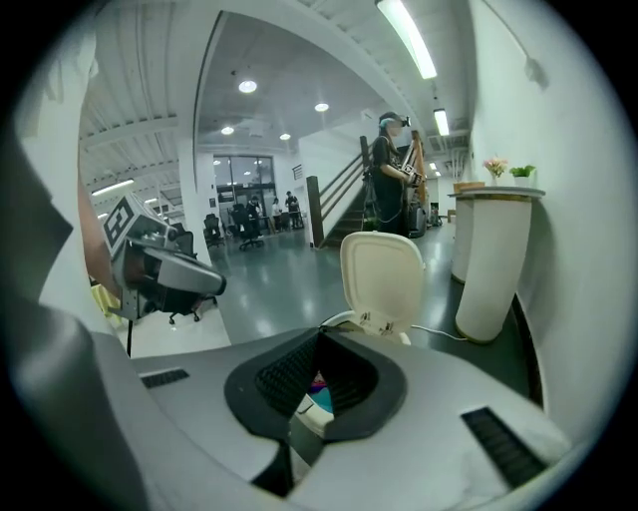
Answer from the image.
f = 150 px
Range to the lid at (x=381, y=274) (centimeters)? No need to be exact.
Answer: 31 centimeters or so.
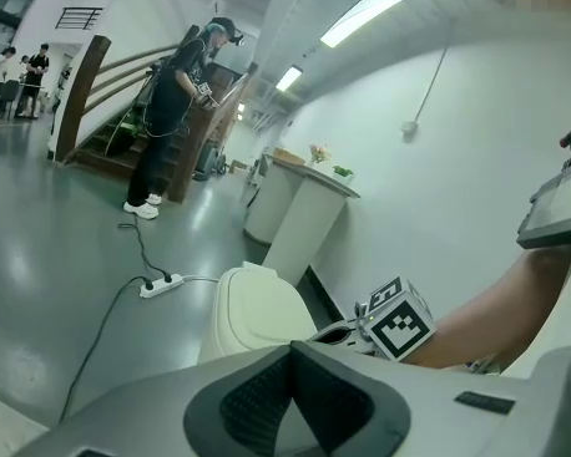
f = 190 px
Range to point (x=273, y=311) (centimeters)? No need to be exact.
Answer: 37 centimeters or so.
